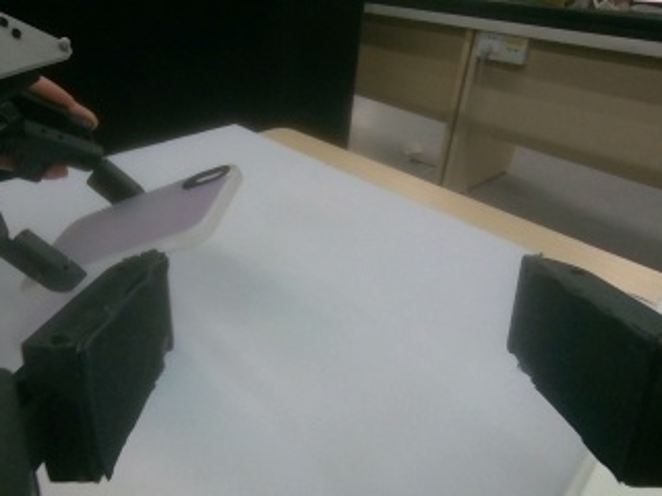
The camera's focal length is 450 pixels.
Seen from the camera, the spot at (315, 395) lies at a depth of 0.273 m.
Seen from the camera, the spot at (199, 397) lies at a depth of 0.264 m.
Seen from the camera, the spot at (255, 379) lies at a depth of 0.279 m.
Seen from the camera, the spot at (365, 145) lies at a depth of 2.499 m.
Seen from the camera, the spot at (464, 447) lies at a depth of 0.252 m.
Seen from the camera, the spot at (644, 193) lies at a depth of 2.253 m.
